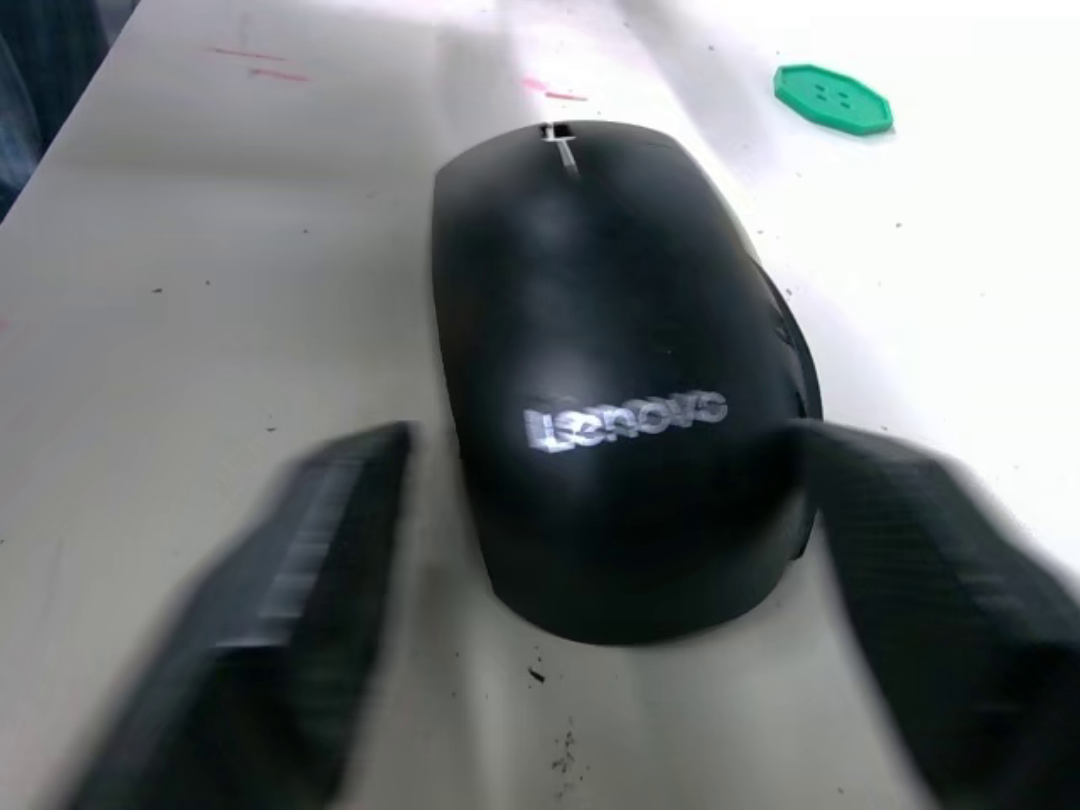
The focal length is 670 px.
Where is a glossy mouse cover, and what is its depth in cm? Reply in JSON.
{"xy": [628, 363], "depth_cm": 9.9}
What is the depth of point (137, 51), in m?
0.187
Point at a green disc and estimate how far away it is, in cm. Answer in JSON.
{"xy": [827, 97], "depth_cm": 25.0}
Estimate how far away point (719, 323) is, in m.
0.107
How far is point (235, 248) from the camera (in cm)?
14.3
